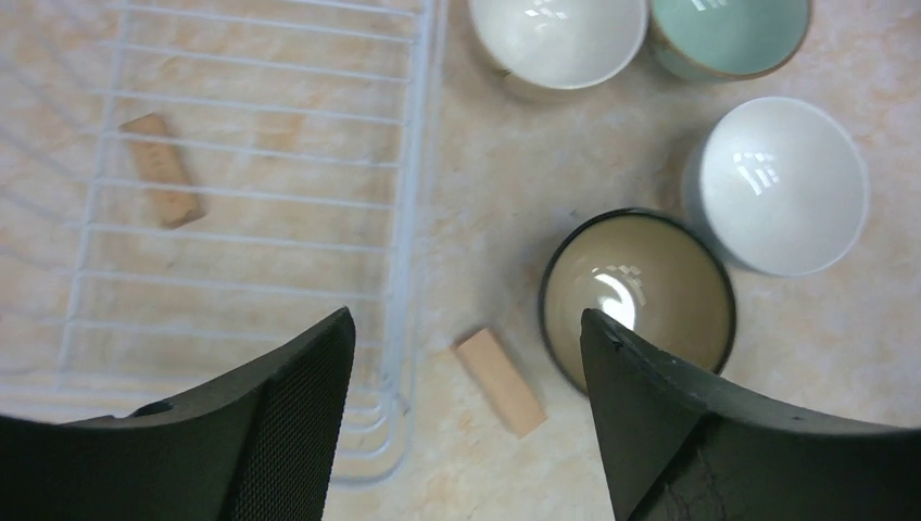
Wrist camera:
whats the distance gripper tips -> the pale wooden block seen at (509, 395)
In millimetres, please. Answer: Approx. 185 millimetres.
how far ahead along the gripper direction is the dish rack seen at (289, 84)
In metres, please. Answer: Approx. 0.236 metres.
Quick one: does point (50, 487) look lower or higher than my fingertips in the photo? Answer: Lower.
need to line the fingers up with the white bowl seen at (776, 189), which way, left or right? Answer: Right.
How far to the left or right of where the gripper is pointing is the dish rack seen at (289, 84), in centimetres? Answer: 13.1 centimetres to the left.
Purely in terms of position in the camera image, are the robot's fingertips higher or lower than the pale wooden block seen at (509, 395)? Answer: Higher.
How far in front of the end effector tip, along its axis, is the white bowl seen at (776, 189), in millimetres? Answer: Approx. 188 millimetres.
